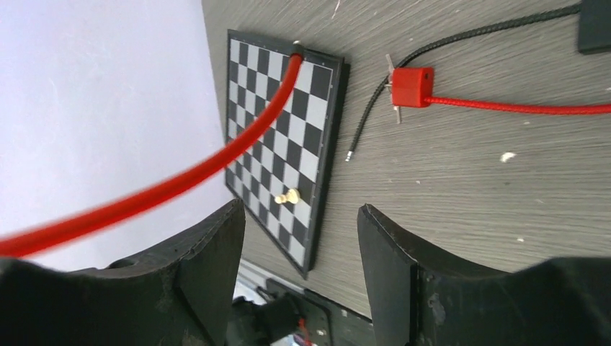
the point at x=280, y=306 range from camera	51 cm
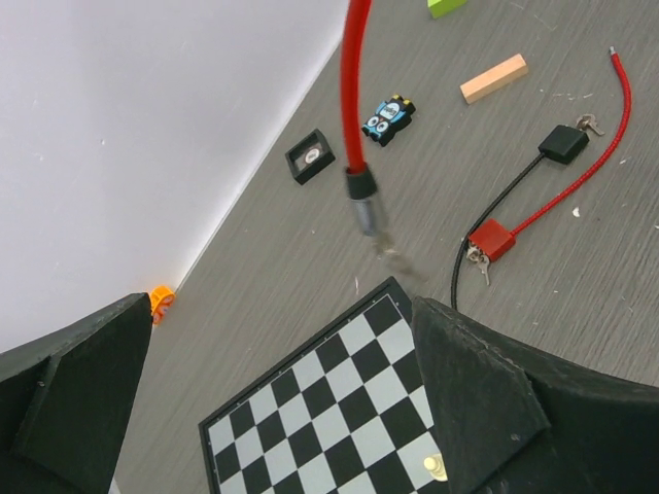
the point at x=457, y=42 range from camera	65 cm
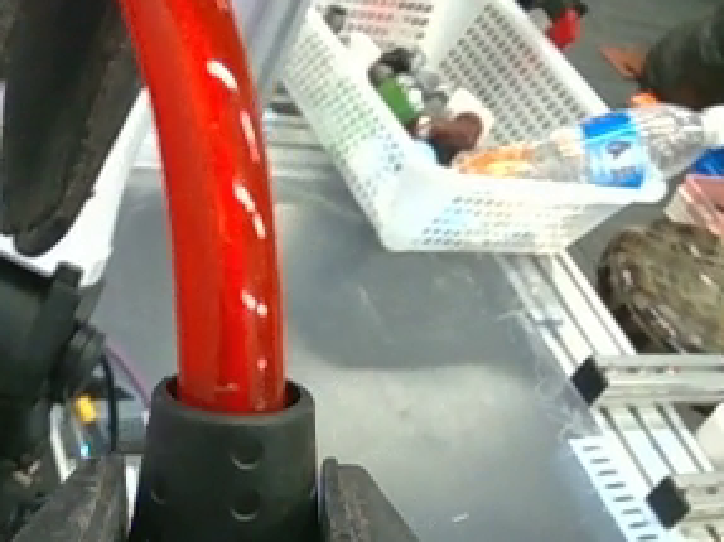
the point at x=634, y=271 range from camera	135 cm
